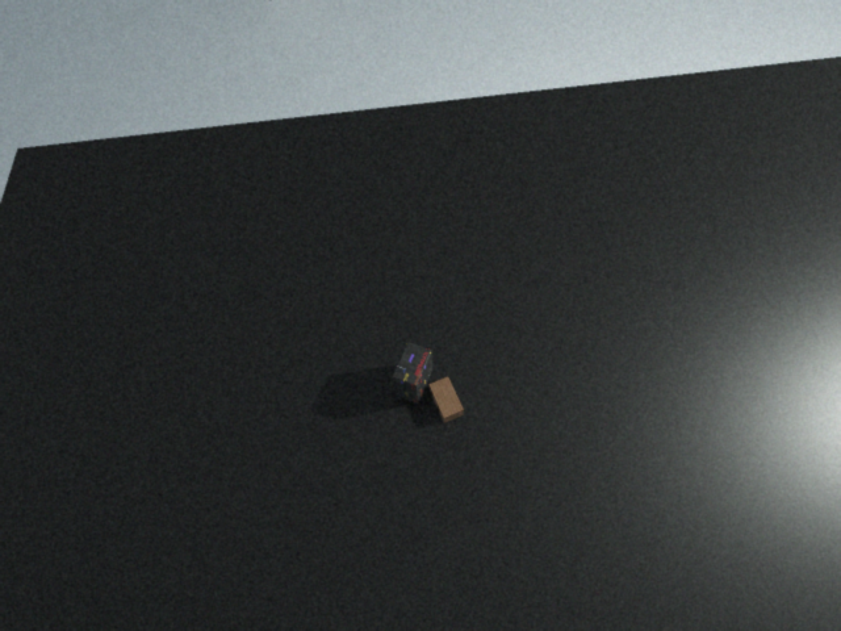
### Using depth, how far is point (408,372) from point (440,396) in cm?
6

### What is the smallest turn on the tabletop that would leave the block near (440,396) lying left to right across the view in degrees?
67

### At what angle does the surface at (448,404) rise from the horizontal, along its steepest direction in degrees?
1

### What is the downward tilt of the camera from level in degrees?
63

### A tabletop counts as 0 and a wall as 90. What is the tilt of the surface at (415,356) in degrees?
0

